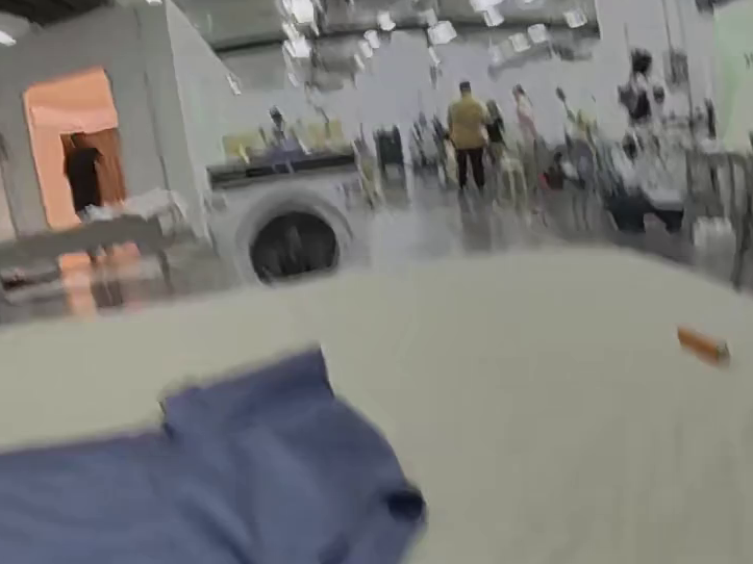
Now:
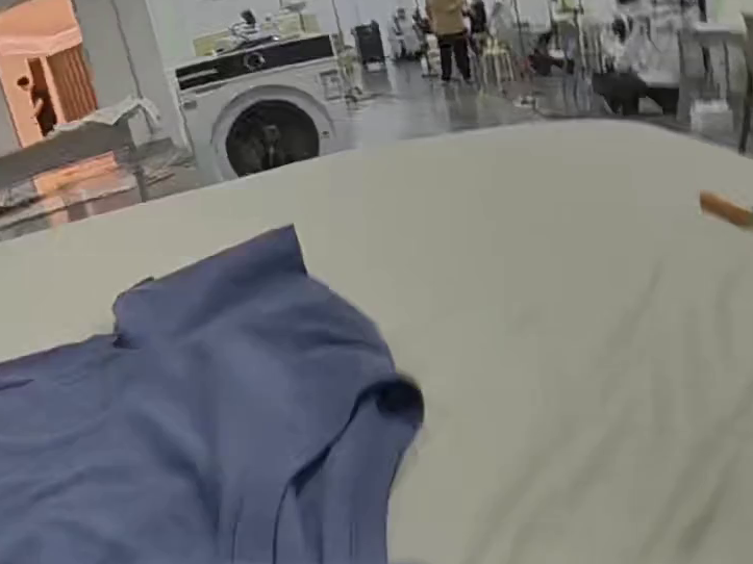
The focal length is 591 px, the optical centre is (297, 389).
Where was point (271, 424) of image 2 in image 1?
[302, 515]
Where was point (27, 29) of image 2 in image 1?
[64, 105]
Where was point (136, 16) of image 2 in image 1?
[169, 105]
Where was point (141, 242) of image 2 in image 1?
[176, 341]
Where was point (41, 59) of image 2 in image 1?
[79, 137]
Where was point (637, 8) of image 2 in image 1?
[648, 128]
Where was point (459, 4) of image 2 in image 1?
[479, 117]
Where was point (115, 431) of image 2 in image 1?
[167, 511]
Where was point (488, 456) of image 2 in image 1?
[475, 550]
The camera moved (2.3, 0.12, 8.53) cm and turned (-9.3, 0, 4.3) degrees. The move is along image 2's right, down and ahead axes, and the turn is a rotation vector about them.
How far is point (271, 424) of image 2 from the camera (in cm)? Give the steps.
Match in image 1: (302, 515)
Lens distortion: small
Corrected for the turn = (302, 515) rotated by (9.3, 0, -4.3) degrees = (308, 417)
Disparity in x = 308 − 271 = 37 px
Pixels from centre = 308 − 297 = 11 px
Depth = (focal length × move right − pixels from centre × move ahead) ÷ disparity = (591 × 2.3 − 11 × 8.53) ÷ 37 = (1359.3 − 93.83) ÷ 37 = 1265.47 ÷ 37 = 34.2 cm
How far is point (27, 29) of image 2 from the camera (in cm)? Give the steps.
Match in image 1: (64, 105)
Lens distortion: too large to triangulate
Estimated depth ≈ 573.7 cm
